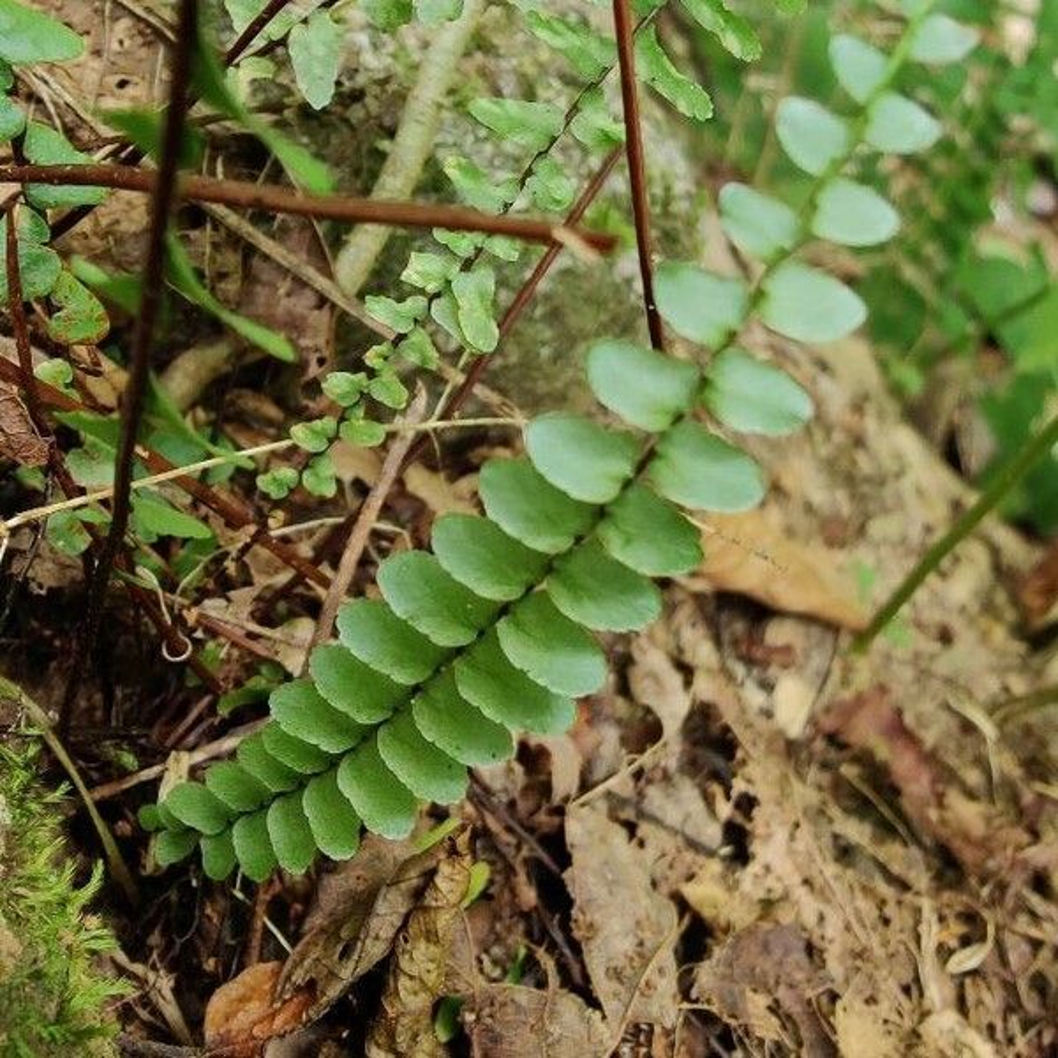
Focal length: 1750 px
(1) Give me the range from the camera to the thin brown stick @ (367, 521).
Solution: ~31.5 centimeters.
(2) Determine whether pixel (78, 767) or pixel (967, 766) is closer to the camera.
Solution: Pixel (78, 767).
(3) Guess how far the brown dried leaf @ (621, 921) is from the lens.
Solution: ~33.0 centimeters.
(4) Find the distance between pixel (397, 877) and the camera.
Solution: ~30.3 centimeters.
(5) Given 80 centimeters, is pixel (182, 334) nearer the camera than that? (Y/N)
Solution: Y.
